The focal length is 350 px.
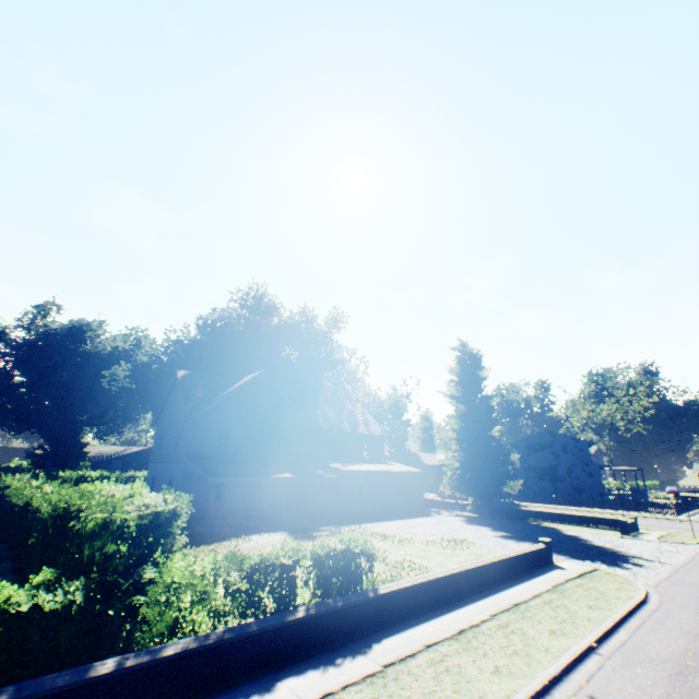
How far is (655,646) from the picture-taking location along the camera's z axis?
7992 mm

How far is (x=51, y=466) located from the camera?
55719mm

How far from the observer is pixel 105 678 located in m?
5.07

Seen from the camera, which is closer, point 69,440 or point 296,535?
point 296,535

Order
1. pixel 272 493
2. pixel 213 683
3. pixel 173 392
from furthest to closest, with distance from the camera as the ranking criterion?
pixel 173 392, pixel 272 493, pixel 213 683

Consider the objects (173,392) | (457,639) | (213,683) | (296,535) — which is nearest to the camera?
(213,683)

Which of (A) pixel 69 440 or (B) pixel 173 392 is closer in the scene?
(B) pixel 173 392

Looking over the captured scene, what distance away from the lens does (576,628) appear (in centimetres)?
850

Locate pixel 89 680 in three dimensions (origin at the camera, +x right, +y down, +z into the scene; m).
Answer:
(-3.68, 4.68, 4.94)

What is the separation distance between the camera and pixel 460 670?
6.60m

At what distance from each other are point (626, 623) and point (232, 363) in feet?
130

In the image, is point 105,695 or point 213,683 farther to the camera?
point 213,683

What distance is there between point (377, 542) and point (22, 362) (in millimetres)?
61444

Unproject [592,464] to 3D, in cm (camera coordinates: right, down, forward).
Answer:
(3075, 1458, 4422)

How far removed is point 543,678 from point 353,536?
16.5ft

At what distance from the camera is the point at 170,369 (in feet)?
142

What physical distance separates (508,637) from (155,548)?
807 centimetres

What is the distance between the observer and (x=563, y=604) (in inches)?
395

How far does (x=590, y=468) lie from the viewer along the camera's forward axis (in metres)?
44.2

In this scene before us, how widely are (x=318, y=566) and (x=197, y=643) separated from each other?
122 inches

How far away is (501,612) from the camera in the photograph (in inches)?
369

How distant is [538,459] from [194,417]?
4382cm

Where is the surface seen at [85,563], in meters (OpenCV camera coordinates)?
(-5.17, 4.18, 6.85)
